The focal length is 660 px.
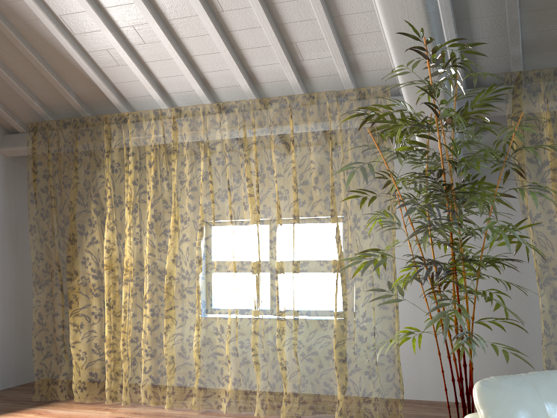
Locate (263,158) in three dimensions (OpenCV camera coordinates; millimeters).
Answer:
(-324, -1075, 14103)

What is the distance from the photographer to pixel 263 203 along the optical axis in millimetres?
13949

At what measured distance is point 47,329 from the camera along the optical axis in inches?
638

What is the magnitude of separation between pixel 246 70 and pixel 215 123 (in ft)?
29.6

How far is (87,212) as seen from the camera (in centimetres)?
1617

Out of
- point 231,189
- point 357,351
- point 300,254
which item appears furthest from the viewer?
point 231,189

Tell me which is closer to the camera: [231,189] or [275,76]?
[275,76]

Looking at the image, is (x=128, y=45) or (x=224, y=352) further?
(x=224, y=352)

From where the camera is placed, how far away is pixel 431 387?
5.68m

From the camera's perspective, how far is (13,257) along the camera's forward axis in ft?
22.4

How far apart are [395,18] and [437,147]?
135cm

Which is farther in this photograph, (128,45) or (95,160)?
(95,160)

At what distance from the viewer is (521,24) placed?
4517 mm

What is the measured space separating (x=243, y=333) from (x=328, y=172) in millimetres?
3758

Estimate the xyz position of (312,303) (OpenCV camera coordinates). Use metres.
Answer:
(0.67, 1.87, 13.12)

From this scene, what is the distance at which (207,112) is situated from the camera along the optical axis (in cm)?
1428

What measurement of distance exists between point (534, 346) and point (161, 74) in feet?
12.6

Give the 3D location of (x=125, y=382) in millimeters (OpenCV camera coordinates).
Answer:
(-4688, 5332, 20624)

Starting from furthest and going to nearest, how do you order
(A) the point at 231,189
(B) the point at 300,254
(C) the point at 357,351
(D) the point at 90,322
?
1. (D) the point at 90,322
2. (A) the point at 231,189
3. (B) the point at 300,254
4. (C) the point at 357,351

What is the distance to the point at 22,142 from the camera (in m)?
6.59

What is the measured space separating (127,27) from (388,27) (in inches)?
87.8

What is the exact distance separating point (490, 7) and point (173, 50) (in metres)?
2.41

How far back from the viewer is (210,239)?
14558mm
